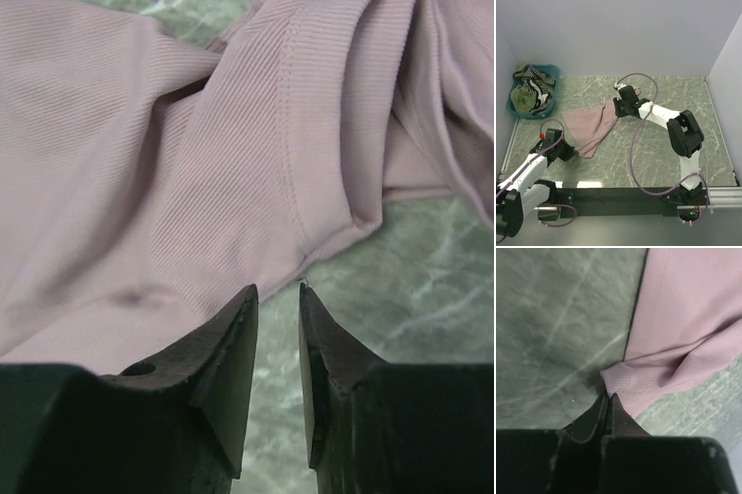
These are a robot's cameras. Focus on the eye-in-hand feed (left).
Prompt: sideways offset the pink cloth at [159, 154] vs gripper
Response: Left 61 mm

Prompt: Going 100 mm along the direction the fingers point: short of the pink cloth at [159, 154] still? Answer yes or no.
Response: No

